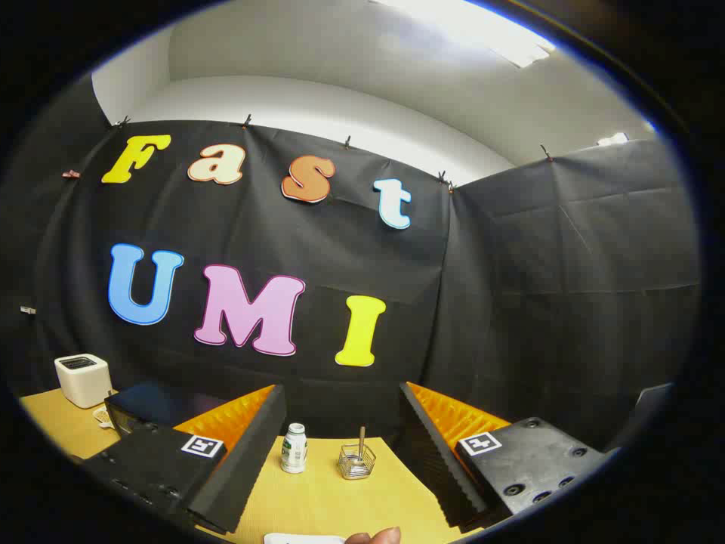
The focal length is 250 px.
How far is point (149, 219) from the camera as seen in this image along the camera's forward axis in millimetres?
673

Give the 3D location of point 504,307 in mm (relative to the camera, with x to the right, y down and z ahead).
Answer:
(521, 143, 794)

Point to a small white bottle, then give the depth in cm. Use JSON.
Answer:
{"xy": [294, 448], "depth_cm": 40.7}

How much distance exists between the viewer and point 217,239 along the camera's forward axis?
2.530 ft

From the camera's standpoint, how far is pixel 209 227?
764 millimetres

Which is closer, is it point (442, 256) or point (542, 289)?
point (542, 289)

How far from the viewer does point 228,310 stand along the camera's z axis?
0.757m

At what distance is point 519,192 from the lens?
2.729 feet

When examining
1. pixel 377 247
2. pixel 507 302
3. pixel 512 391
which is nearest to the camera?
pixel 512 391

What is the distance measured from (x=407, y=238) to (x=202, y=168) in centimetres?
92.5

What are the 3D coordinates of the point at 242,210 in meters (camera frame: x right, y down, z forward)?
(-0.435, -0.265, 0.811)

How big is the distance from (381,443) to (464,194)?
1.319 meters

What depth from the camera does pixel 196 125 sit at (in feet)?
2.484

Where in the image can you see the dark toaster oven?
(146, 408)

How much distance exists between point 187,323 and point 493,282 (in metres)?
1.143

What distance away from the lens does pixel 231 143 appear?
81.6 cm

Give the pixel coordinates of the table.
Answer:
(324, 499)

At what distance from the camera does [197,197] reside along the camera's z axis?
754 millimetres

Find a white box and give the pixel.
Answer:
(82, 380)

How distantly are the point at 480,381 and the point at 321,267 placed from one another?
77.3 centimetres

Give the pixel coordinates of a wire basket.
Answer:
(356,460)

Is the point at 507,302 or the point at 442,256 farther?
the point at 442,256
